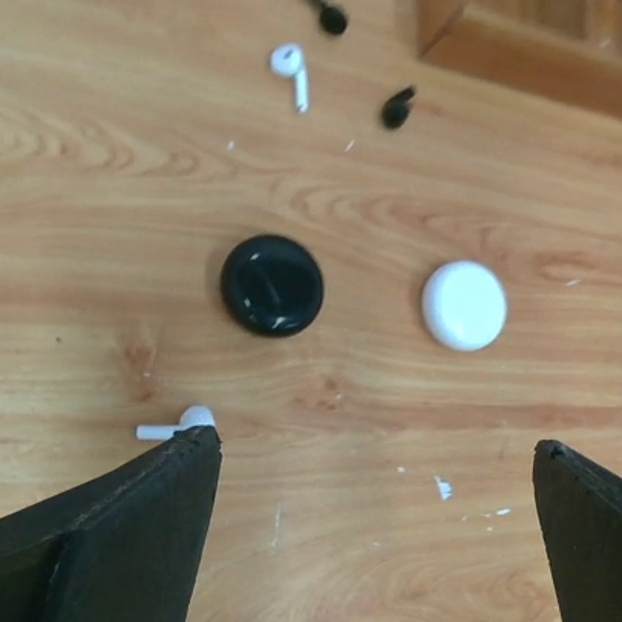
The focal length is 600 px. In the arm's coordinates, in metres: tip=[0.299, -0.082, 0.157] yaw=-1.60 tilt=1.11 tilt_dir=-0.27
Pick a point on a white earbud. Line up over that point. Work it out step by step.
White earbud: at (288, 65)
Spot straight below the gripper: (241, 460)
Gap right in the image ~ 0.007 m
Gap up in the image ~ 0.199 m
Image right, in the arm's axes = (cos(yaw), sin(yaw)) = (cos(-1.60), sin(-1.60)) = (-0.029, -1.000)
Image up, in the arm's axes = (-sin(yaw), cos(yaw)) = (1.000, -0.029)
Move = gap right * image right + gap up * image up = 0.007 * (-0.029, -1.000) + 0.199 * (1.000, -0.029) = (0.199, -0.013) m
Target = tip + move = (0.299, -0.082) + (0.199, -0.013) = (0.498, -0.095) m
Distance to move = sqrt(0.199**2 + (-0.013)**2) = 0.199 m
Lined up to begin with (within 0.02 m)? 0.199 >= 0.02, so no
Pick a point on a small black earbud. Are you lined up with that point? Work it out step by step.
Small black earbud: at (397, 111)
Spot straight below the gripper: (241, 460)
Gap right in the image ~ 0.068 m
Gap up in the image ~ 0.190 m
Image right, in the arm's axes = (cos(yaw), sin(yaw)) = (cos(-1.60), sin(-1.60)) = (-0.029, -1.000)
Image up, in the arm's axes = (-sin(yaw), cos(yaw)) = (1.000, -0.029)
Move = gap right * image right + gap up * image up = 0.068 * (-0.029, -1.000) + 0.190 * (1.000, -0.029) = (0.188, -0.074) m
Target = tip + move = (0.299, -0.082) + (0.188, -0.074) = (0.487, -0.156) m
Distance to move = sqrt(0.188**2 + (-0.074)**2) = 0.202 m
Lined up (within 0.02 m)? 0.202 >= 0.02, so no
